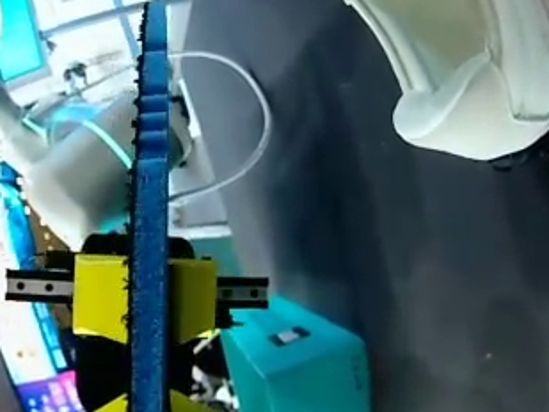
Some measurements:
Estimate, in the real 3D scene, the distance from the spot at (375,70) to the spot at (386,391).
35.5 cm
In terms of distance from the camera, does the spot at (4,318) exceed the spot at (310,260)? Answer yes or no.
Yes
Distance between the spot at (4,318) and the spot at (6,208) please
193.4 cm
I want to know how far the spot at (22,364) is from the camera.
491.9 cm
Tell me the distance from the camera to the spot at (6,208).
513.6 cm
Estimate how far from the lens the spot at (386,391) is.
41.4 cm
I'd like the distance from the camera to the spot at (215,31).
65.4 cm
